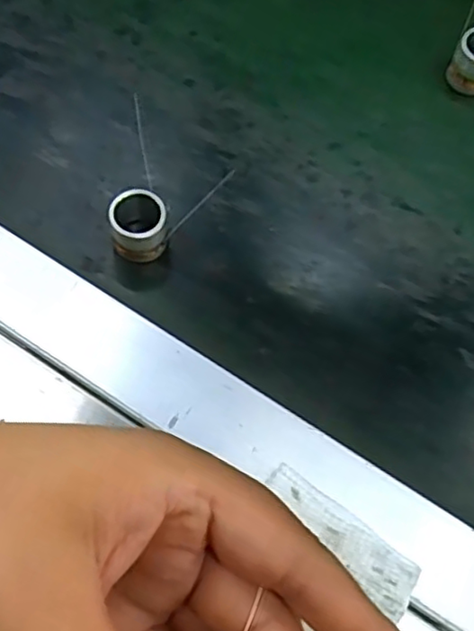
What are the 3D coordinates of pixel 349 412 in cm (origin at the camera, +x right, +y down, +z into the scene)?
(4.7, 4.1, 27.2)

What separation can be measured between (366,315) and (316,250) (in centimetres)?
4.0

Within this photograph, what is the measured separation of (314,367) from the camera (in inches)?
11.08

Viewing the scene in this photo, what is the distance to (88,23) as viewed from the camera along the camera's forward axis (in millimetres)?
353

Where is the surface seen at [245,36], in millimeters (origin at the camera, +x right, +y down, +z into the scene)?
(4, -151, 357)

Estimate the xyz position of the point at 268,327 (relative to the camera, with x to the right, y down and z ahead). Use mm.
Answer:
(14, 6, 291)

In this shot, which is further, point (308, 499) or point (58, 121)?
point (58, 121)

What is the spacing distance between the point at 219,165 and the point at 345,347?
110 mm

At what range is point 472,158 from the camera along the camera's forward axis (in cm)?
33.3

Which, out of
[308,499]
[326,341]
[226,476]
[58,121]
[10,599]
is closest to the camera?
[10,599]

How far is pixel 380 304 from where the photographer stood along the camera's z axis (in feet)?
0.972

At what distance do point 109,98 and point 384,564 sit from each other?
25.7 centimetres

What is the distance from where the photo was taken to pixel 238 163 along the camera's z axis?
0.323 metres

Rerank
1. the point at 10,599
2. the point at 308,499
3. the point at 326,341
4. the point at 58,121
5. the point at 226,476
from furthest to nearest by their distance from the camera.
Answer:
the point at 58,121, the point at 326,341, the point at 308,499, the point at 226,476, the point at 10,599

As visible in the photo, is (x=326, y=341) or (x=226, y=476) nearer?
(x=226, y=476)

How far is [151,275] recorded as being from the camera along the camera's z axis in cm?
30.1

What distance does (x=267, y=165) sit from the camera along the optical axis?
1.064ft

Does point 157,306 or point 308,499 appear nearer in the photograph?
point 308,499

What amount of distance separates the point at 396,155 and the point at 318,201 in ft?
0.162

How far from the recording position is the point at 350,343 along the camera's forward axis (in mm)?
286

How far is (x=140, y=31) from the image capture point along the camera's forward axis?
0.354 metres

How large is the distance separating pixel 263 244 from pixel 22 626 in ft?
0.683

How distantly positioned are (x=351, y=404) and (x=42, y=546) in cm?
16.1
